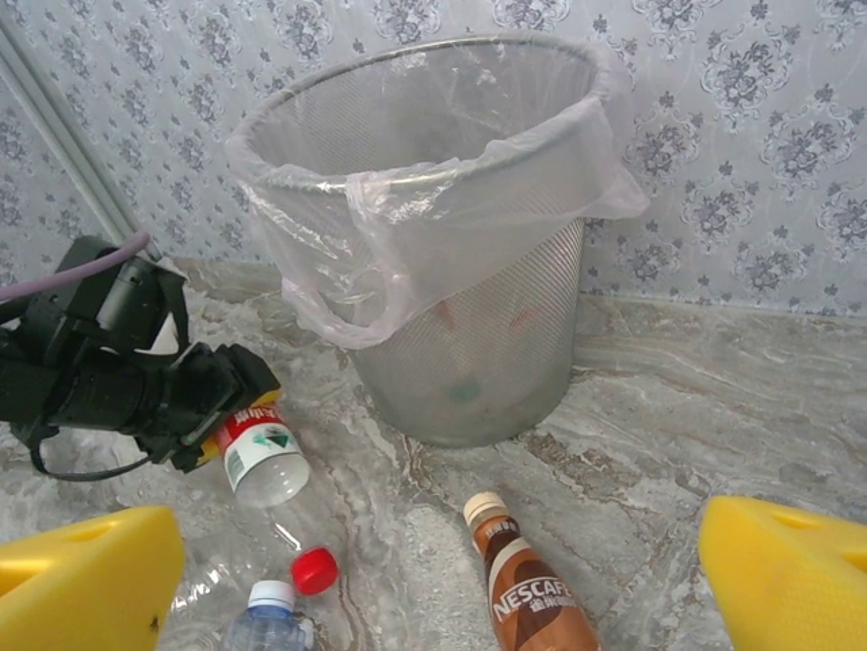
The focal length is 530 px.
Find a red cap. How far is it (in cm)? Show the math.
Location: (314, 570)
Edges: (294, 581), (335, 561)
Size in the image = √((335 − 294)² + (581 − 561)²) = 46 px
True size ≈ 3.1 cm
Distance = focal length × true size / size in the image = 530 × 3.1 / 46 = 35.7 cm
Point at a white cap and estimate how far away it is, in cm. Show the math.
Location: (268, 593)
Edges: (250, 592), (295, 597)
Size in the image = √((295 − 250)² + (597 − 592)²) = 45 px
True size ≈ 3.1 cm
Distance = focal length × true size / size in the image = 530 × 3.1 / 45 = 36.5 cm
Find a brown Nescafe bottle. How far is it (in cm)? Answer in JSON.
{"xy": [537, 616], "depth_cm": 31.3}
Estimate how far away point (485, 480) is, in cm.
45.3
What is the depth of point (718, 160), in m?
0.479
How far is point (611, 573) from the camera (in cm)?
38.0
